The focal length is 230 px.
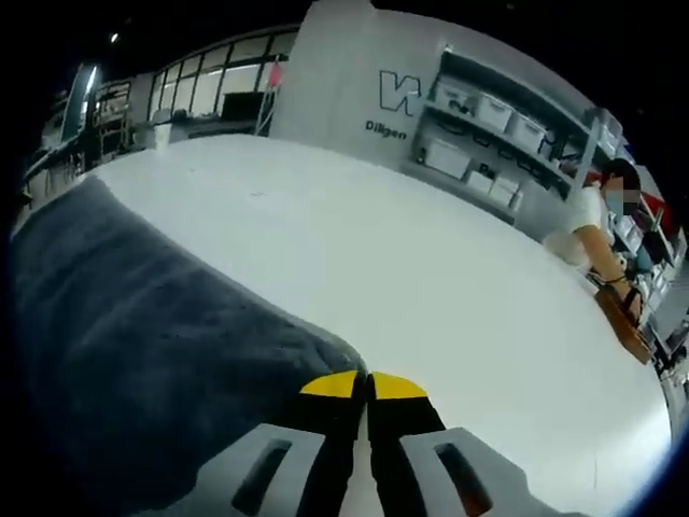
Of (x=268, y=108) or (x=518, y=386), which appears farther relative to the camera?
(x=268, y=108)

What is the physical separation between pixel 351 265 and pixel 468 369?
0.140 meters

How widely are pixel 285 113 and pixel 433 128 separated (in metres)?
1.678

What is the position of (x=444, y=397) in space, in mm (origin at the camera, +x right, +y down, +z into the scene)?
(56, 83, 123)

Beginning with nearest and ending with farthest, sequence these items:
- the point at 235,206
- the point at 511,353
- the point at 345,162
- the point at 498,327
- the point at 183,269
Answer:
the point at 183,269 < the point at 511,353 < the point at 498,327 < the point at 235,206 < the point at 345,162

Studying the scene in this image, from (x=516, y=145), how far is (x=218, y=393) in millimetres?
2035

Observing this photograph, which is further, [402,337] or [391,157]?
[391,157]

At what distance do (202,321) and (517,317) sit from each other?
31.0cm

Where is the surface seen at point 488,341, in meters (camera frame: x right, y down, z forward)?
(0.120, 0.067, 0.178)

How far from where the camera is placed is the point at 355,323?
158 millimetres

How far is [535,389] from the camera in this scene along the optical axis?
138mm

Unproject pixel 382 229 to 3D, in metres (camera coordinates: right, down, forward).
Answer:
(0.034, -0.052, 0.305)

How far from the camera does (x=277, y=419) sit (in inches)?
2.56

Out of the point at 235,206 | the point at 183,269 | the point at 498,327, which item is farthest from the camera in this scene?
the point at 235,206

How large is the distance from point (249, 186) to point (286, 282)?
232 mm

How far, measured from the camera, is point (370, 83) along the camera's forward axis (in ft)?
6.114

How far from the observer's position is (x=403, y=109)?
1949 millimetres

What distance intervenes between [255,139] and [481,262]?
92.1 centimetres

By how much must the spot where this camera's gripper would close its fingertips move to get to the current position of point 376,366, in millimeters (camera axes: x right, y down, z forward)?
(0, 5, 3)

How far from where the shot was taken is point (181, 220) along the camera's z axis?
0.198 metres

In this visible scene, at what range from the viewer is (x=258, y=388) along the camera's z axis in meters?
0.096

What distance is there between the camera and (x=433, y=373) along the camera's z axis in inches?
5.48

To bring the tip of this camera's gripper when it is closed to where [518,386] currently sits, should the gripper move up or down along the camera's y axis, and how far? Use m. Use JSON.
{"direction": "down", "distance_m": 0.045}

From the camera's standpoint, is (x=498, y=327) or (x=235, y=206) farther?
(x=235, y=206)

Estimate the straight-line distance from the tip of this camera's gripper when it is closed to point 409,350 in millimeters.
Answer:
35

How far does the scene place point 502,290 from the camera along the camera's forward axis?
0.268 meters

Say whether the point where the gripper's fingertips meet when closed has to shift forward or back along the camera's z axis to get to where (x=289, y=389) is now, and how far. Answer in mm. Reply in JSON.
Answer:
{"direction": "back", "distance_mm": 27}
